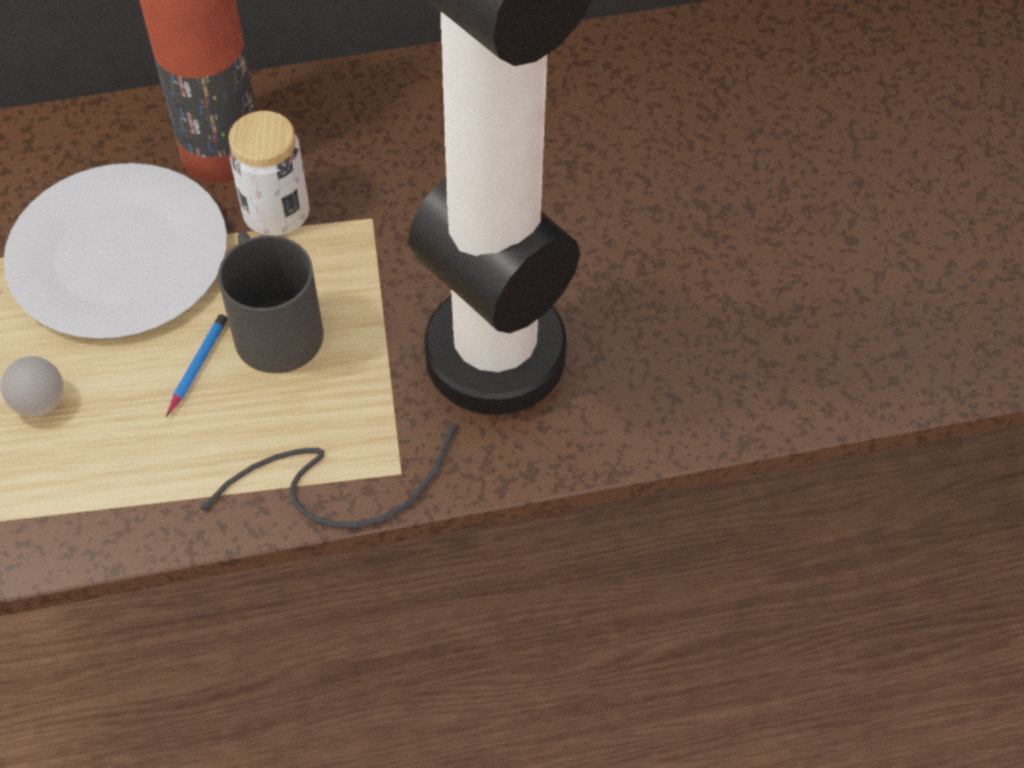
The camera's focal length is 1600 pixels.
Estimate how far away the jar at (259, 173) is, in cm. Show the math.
Actual span ≈ 6.6 cm
Endpoints: (235, 178), (302, 167)
Span in the image = √((302 − 235)² + (178 − 167)²) = 68 px
Depth = focal length × actual span ÷ span in the image = 1600 × 6.6 ÷ 68 = 155.3 cm
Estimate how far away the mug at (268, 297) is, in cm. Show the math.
Actual span ≈ 13.2 cm
Endpoints: (258, 236), (282, 372)
Span in the image = √((282 − 258)² + (372 − 236)²) = 138 px
Depth = focal length × actual span ÷ span in the image = 1600 × 13.2 ÷ 138 = 153.0 cm
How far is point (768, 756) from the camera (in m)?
2.319
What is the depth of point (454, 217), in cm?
134.5
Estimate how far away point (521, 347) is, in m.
1.488
